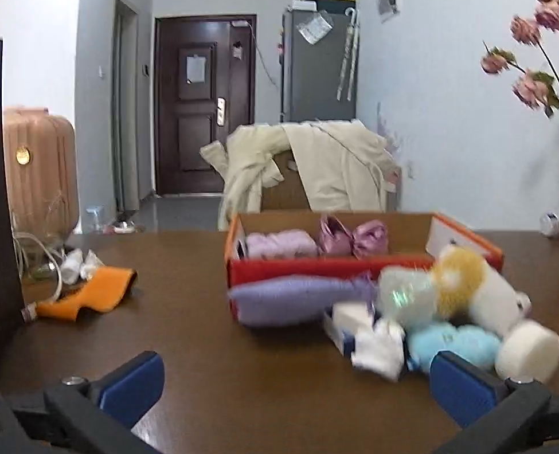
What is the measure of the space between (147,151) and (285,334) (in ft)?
14.46

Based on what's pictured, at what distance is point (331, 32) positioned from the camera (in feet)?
9.44

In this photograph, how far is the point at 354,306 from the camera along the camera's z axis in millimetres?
377

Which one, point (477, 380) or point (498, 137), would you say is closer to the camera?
point (477, 380)

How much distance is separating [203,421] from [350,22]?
310.0cm

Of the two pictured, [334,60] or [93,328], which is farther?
[334,60]

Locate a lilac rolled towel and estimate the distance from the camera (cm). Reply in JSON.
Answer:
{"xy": [280, 243], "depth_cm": 59.2}

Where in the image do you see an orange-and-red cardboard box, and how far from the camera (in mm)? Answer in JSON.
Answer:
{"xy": [243, 262], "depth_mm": 427}

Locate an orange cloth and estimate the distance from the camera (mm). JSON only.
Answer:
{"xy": [94, 292], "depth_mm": 481}

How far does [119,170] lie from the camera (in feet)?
12.28

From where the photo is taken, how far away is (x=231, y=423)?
0.29 m

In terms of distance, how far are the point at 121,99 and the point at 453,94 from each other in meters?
3.26

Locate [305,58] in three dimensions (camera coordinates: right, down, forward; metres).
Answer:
(0.178, -1.230, 2.944)

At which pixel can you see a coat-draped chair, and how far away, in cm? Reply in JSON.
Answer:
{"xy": [312, 172], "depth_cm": 126.4}

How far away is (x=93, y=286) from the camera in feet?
1.61

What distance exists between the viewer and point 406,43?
1.94 meters

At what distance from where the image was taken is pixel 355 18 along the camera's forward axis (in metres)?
2.85

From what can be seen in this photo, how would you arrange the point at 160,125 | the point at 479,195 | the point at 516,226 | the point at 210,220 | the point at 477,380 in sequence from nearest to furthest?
the point at 477,380 < the point at 516,226 < the point at 479,195 < the point at 210,220 < the point at 160,125

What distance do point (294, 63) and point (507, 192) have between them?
217.7cm

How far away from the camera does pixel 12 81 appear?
2.37m

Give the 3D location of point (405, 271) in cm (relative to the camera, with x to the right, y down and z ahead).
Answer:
(11.0, 3.9, 36.2)
